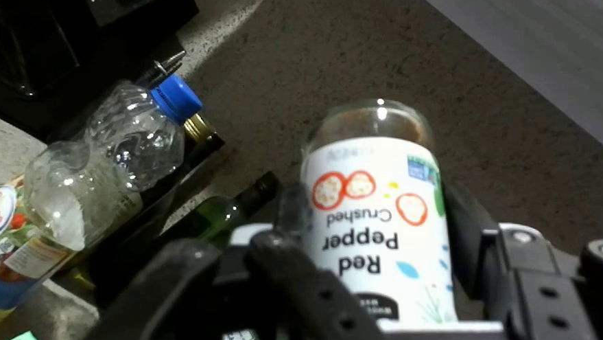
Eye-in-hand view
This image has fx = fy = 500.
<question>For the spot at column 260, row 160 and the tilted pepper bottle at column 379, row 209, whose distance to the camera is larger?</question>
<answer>spot at column 260, row 160</answer>
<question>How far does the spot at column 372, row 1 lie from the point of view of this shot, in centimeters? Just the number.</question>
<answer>76.8</answer>
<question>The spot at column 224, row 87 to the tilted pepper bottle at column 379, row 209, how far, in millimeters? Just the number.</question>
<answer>695</answer>
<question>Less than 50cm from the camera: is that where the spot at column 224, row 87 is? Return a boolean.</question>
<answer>False</answer>
